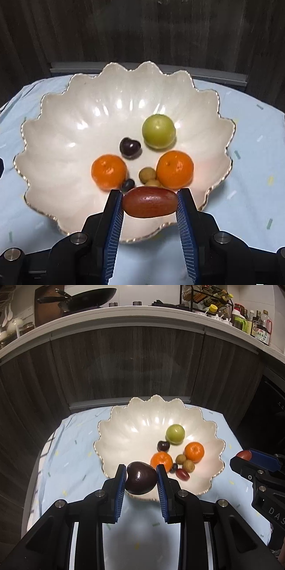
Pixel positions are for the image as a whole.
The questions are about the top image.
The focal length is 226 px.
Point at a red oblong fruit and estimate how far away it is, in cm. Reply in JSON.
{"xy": [150, 202], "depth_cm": 11.2}
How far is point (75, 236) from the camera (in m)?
0.079
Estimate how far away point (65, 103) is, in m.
0.345
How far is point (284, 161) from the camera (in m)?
0.291
